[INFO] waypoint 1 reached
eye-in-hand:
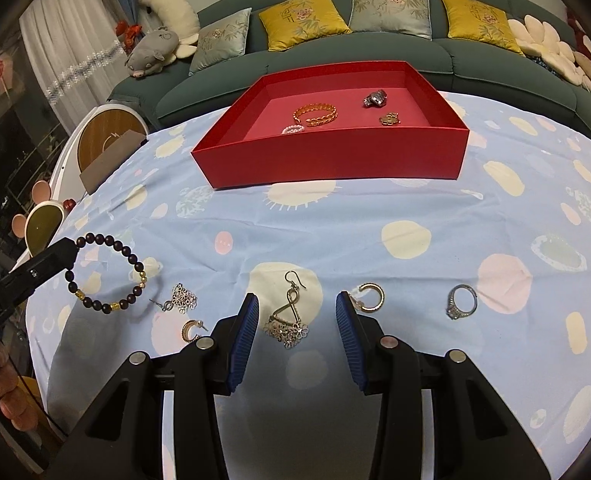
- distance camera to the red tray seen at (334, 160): 180 millimeters
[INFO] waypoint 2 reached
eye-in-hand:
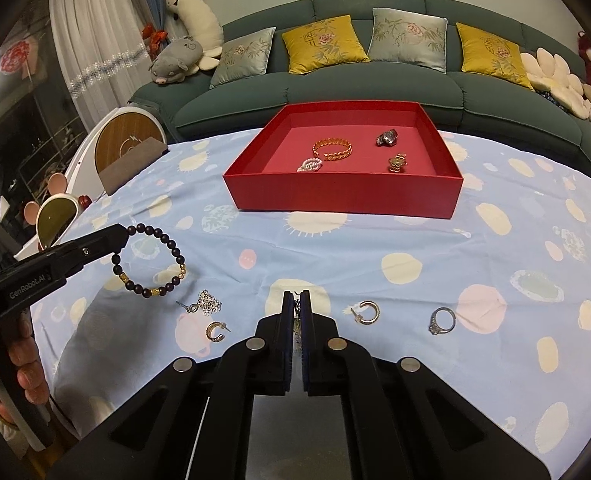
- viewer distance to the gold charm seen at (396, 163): 252 millimeters
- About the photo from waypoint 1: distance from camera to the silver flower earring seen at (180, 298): 165 millimeters
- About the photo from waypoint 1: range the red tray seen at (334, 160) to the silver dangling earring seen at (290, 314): 121 millimeters
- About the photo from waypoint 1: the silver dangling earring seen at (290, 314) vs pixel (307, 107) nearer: the silver dangling earring seen at (290, 314)
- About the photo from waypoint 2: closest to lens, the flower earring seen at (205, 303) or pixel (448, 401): pixel (448, 401)
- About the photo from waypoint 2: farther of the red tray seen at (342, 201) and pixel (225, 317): the red tray seen at (342, 201)
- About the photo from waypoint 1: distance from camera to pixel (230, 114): 254 millimeters
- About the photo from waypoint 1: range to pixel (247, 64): 808 millimeters
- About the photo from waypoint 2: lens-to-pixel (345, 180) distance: 204 millimeters
